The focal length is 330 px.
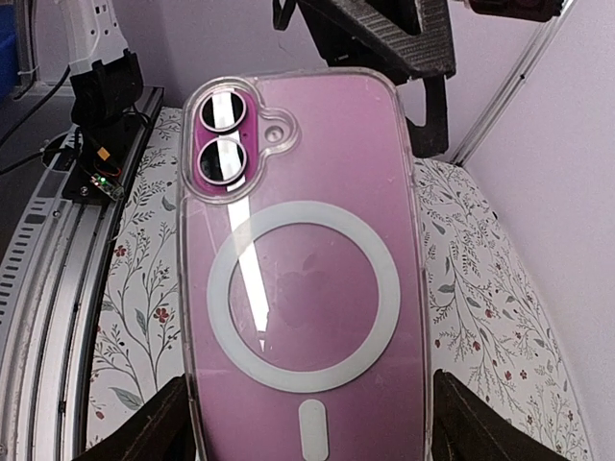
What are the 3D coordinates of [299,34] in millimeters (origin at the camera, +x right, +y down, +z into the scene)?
(-18, -352, 522)

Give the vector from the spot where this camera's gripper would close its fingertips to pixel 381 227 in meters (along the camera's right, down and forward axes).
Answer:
(0.020, -0.053, 0.002)

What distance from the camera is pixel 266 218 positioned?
95mm

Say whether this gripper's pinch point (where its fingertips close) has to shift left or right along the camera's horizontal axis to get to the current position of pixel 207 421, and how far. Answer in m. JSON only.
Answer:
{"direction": "left", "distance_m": 0.032}

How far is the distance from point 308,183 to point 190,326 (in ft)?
0.181

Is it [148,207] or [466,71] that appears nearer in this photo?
[148,207]

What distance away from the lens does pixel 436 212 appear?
1.897ft

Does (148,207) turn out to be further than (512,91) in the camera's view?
No

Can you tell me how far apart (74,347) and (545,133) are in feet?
2.800

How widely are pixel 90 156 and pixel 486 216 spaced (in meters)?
0.733

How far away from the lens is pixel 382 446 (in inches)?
3.27

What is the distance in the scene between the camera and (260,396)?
0.283 ft

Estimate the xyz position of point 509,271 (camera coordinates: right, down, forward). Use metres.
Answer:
(0.385, 0.082, 0.544)

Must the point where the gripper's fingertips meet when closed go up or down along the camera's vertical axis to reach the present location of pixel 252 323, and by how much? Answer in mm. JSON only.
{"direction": "up", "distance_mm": 25}

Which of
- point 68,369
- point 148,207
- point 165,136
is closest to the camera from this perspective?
point 68,369

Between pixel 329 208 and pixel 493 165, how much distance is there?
0.756 metres

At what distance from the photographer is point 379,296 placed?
0.091m

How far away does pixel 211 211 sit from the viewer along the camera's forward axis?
3.78 inches

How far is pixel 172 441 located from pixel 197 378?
0.84 inches

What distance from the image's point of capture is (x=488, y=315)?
1.481 ft

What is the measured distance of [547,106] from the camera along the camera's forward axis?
0.543 meters

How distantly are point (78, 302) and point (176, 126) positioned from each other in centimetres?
33.2

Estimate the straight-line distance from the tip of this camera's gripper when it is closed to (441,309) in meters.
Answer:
0.389

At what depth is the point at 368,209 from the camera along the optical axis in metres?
0.096

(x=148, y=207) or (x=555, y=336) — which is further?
(x=555, y=336)

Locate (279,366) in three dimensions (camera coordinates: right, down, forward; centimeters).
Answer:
(-0.9, 3.9, 8.8)

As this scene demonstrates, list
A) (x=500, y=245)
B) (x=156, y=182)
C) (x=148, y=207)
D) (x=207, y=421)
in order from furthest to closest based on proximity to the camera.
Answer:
(x=500, y=245), (x=156, y=182), (x=148, y=207), (x=207, y=421)
